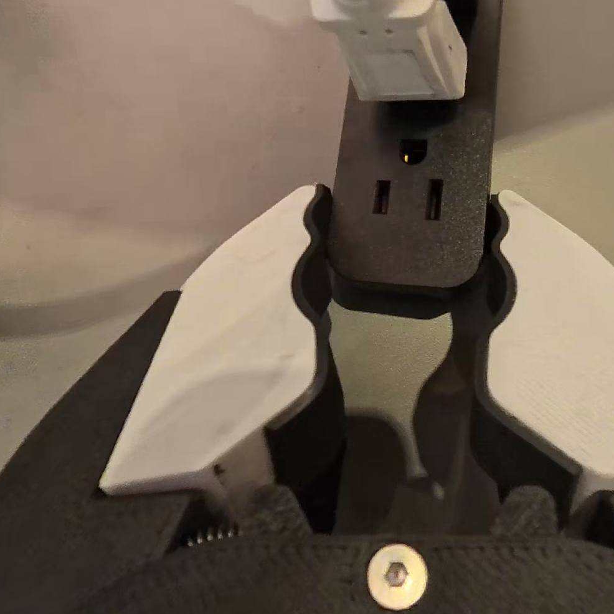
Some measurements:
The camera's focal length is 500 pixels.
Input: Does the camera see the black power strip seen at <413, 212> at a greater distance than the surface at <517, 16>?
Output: Nope.
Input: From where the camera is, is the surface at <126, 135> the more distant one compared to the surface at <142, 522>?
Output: Yep.
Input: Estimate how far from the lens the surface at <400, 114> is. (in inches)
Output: The depth is 4.7 inches.
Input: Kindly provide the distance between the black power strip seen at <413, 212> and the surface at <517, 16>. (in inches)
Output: I'd say 3.4 inches.
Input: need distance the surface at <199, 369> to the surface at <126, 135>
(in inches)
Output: Estimated: 4.2 inches.
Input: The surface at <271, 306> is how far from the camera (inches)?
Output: Around 3.7 inches.
